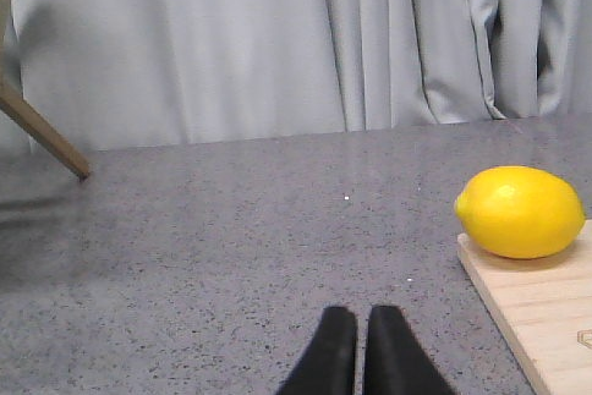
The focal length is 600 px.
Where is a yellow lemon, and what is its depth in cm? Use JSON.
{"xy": [521, 213], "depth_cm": 38.6}
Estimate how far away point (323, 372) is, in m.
0.087
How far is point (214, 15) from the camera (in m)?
0.699
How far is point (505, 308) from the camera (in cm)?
37.1
